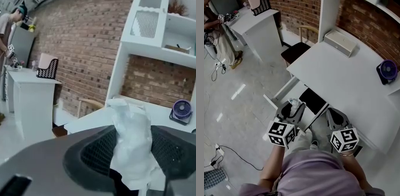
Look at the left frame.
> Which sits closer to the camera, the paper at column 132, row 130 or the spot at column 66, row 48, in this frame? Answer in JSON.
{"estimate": "paper at column 132, row 130"}
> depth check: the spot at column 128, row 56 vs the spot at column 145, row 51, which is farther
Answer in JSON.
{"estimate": "spot at column 128, row 56"}
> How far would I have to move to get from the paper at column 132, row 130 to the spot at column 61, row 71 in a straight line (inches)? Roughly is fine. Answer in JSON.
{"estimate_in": 57}
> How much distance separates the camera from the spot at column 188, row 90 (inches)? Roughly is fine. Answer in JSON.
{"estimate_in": 22}
